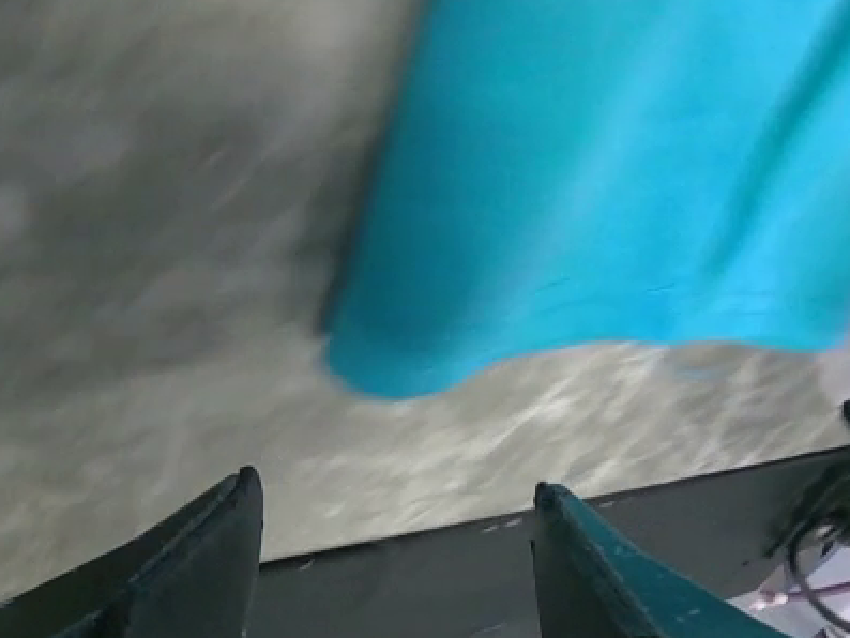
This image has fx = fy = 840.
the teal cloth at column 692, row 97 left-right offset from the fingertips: Right: 6.3cm
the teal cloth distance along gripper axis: 8.7cm
